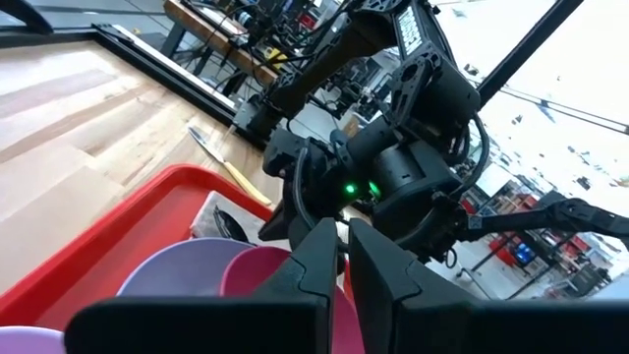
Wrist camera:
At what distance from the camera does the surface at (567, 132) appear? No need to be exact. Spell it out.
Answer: four hundred eleven centimetres
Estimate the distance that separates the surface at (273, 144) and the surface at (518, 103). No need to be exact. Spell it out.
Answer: five hundred twenty-seven centimetres
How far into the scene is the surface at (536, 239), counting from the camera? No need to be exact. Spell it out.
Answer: three hundred sixty-one centimetres
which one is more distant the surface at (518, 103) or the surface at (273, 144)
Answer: the surface at (518, 103)
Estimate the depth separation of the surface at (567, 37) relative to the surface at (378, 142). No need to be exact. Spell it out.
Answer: three hundred forty-seven centimetres
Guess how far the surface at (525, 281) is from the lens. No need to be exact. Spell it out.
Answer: three hundred fifty-nine centimetres
